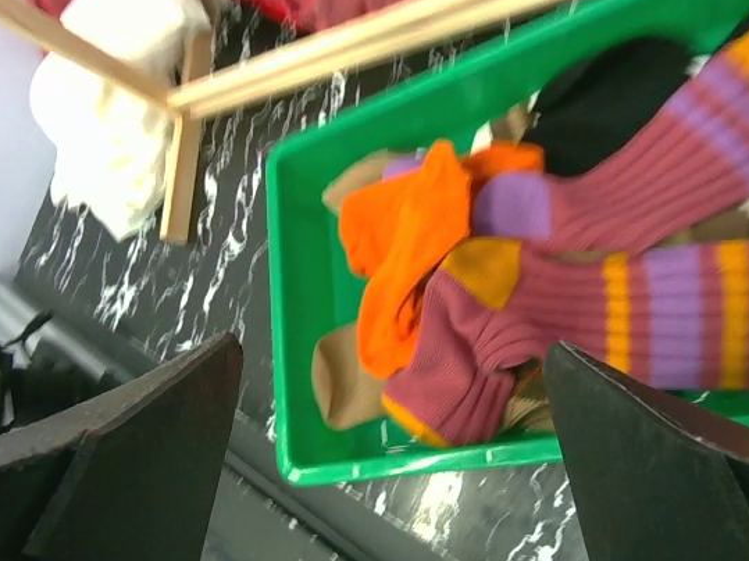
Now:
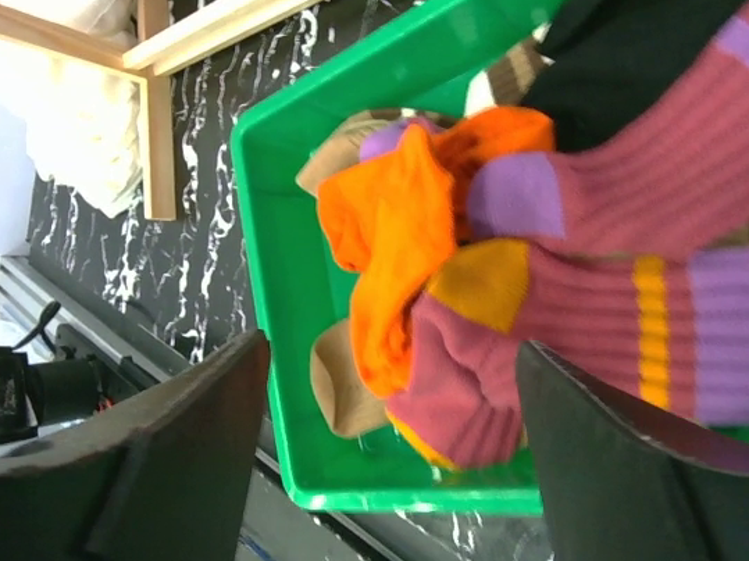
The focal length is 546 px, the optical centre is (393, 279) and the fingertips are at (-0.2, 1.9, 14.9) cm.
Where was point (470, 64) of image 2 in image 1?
[472, 122]
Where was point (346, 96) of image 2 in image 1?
[370, 136]
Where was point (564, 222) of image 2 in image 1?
[551, 226]
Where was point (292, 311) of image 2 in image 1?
[301, 311]
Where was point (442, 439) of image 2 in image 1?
[433, 417]
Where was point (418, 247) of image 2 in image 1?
[436, 232]
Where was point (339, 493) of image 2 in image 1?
[333, 466]
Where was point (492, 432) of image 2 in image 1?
[478, 410]
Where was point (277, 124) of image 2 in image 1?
[309, 153]
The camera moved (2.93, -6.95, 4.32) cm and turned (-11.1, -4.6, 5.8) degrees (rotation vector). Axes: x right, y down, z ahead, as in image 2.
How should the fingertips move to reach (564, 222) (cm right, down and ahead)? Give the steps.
Same point in image 1: (551, 226)
Lens distortion: small
Without the rotation = (551, 226) rotated by (11.1, 4.6, -5.8) degrees = (595, 93)
Shift in y = 93 - 222 = -129 px
Pixels from centre = 93 - 279 = -186 px
Depth = (focal length · move down - pixels from centre · move ahead) / shift = (546 · (-6.95) - (-186) · 4.32) / (-129) = (-3794.7 - (-803.52)) / (-129) = -2991.18 / (-129) = 23.2 cm
Right of the camera = (x - centre x) · depth / focal length = (564 - 393) · 23.2 / 546 = 7.3 cm
Down from the camera = (y - centre y) · depth / focal length = (222 - 279) · 23.2 / 546 = -2.4 cm
Offset = (right, down, depth) - fingertips = (7.3, -2.4, 23.2) - (-0.2, 1.9, 14.9) = (7.5, -4.3, 8.3) cm
Between the fingers? no
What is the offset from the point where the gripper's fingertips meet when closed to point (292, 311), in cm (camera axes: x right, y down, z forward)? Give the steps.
Same point in image 1: (301, 311)
Lens distortion: small
Without the rotation = (301, 311) rotated by (11.1, 4.6, -5.8) degrees = (344, 212)
Shift in y = 212 - 311 = -99 px
Pixels from centre = 212 - 279 = -67 px
Depth = (focal length · move down - pixels from centre · move ahead) / shift = (546 · (-6.95) - (-67) · 4.32) / (-99) = (-3794.7 - (-289.44)) / (-99) = -3505.26 / (-99) = 35.4 cm
Right of the camera = (x - centre x) · depth / focal length = (292 - 393) · 35.4 / 546 = -6.5 cm
Down from the camera = (y - centre y) · depth / focal length = (311 - 279) · 35.4 / 546 = 2.1 cm
Offset = (right, down, depth) - fingertips = (-6.5, 2.1, 35.4) - (-0.2, 1.9, 14.9) = (-6.3, 0.2, 20.5) cm
Between the fingers? no
